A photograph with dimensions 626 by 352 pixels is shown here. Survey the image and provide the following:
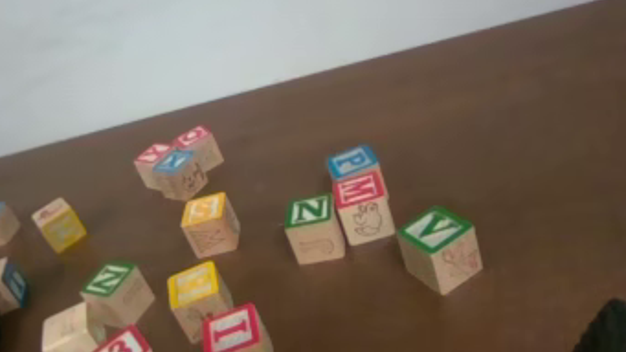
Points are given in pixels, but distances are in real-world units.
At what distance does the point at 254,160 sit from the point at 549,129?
0.756ft

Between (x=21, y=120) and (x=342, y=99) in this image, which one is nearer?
(x=342, y=99)

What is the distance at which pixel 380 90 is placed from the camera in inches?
21.74

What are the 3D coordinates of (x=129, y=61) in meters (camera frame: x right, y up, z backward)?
(-0.204, 0.128, -0.639)

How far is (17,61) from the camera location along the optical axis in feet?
2.125

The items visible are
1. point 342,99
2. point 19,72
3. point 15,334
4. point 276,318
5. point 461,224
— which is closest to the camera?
point 461,224

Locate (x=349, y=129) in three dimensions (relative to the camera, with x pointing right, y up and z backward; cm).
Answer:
(2.9, 4.0, -51.1)

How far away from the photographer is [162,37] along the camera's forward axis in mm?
620

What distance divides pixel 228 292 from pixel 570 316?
7.10 inches

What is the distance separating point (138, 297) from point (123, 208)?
15.2cm

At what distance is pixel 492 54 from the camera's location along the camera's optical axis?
0.548 meters

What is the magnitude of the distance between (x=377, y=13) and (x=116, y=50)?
0.925 ft

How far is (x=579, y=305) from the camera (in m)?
0.304

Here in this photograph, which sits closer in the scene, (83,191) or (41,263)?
(41,263)

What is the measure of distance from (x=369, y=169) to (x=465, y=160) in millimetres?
80

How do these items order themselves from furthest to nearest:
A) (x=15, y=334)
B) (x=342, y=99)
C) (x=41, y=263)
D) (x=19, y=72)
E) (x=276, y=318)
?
1. (x=19, y=72)
2. (x=342, y=99)
3. (x=41, y=263)
4. (x=15, y=334)
5. (x=276, y=318)

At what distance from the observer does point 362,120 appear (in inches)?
20.47

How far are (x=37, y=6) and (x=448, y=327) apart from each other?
53.6 centimetres

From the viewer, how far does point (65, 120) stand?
68.9cm

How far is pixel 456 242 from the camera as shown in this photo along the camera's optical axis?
319 mm

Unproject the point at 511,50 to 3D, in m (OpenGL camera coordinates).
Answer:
(0.172, 0.111, -0.544)

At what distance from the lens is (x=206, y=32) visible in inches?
24.13

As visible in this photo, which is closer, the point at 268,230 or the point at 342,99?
the point at 268,230
